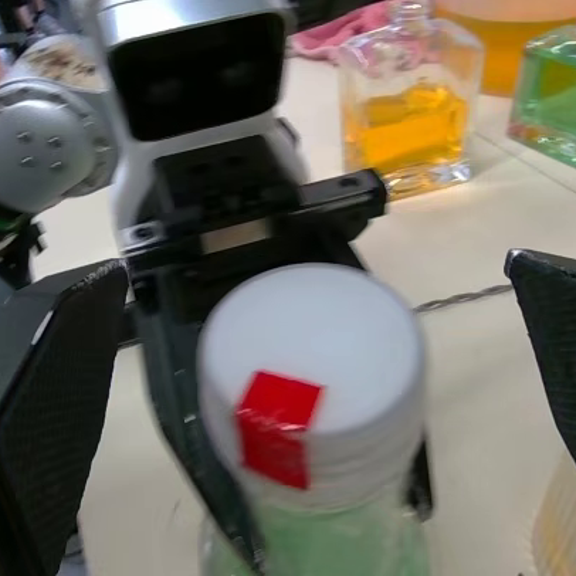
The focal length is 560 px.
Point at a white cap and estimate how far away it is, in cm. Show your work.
Location: (324, 327)
Edge pixels: (312, 264), (312, 507)
Apparent span = 507 − 264 = 243 px
True span ≈ 4.2 cm
Distance from the camera = focal length × true span ÷ apparent span = 560 × 4.2 ÷ 243 = 9.7 cm
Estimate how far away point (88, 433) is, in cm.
7.8
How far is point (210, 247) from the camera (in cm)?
15.0
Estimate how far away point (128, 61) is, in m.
0.115
